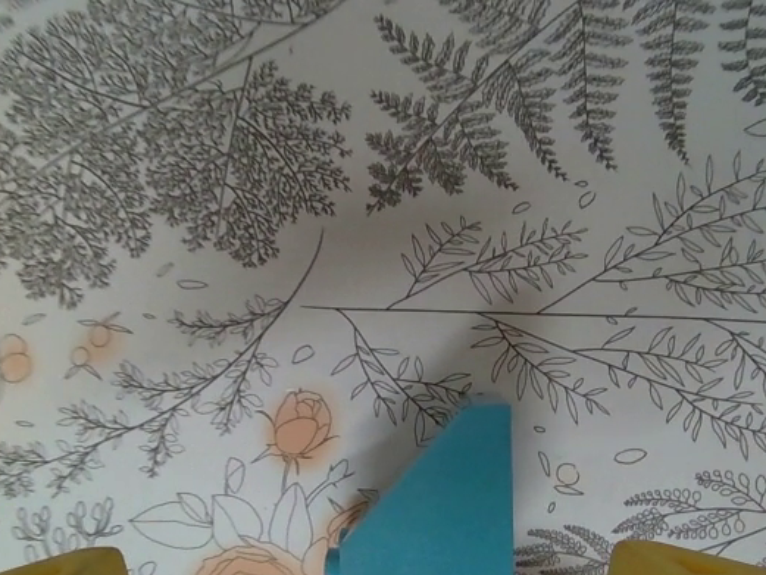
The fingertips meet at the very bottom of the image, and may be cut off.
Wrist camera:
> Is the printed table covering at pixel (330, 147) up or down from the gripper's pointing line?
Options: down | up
up
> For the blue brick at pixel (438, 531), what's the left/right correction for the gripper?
right by 16 mm
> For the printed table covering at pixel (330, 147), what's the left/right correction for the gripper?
left by 9 mm
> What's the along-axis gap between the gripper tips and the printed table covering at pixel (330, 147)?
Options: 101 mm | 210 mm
101 mm
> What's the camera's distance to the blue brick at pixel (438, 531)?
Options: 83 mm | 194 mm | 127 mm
127 mm
